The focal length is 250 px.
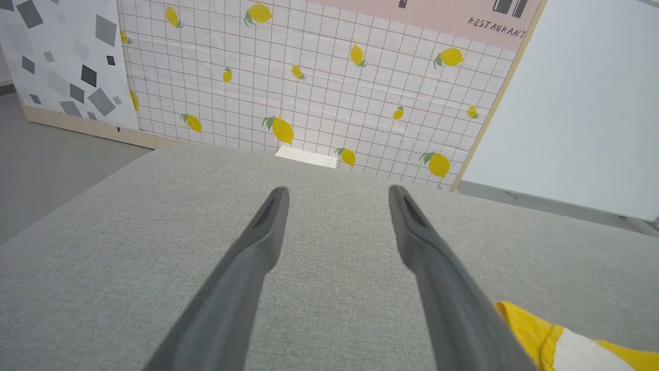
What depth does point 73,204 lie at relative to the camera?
26.9 cm

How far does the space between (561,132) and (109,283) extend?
1.442 metres

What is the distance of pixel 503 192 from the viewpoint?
3.887 feet

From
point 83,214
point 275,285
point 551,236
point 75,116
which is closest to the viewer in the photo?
point 275,285

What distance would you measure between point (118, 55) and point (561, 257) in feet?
4.227

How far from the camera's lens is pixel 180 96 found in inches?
35.69

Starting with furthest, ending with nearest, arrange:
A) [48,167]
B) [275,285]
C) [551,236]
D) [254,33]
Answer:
[48,167], [254,33], [551,236], [275,285]

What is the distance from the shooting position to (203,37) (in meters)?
0.797

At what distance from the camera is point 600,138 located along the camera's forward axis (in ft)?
3.318

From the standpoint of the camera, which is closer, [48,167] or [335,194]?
[335,194]

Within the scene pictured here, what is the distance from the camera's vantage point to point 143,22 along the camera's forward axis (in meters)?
0.787

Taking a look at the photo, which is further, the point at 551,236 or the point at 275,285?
the point at 551,236

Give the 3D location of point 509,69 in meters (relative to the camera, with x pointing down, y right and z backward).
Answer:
(-0.332, 0.562, -0.763)

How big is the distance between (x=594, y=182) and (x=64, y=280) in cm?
171.8

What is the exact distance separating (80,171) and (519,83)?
1662 millimetres

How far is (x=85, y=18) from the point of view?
2.602 ft

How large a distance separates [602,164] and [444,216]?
4.218 ft

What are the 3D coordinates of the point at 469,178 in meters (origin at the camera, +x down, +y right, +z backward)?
(0.009, 0.654, -1.154)

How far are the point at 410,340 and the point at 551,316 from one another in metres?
0.156

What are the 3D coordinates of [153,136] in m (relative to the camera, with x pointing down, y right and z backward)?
(-0.164, -0.711, -1.008)

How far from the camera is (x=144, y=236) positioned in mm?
240

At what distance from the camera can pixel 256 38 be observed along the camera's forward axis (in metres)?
0.784

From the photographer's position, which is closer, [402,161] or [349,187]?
[349,187]
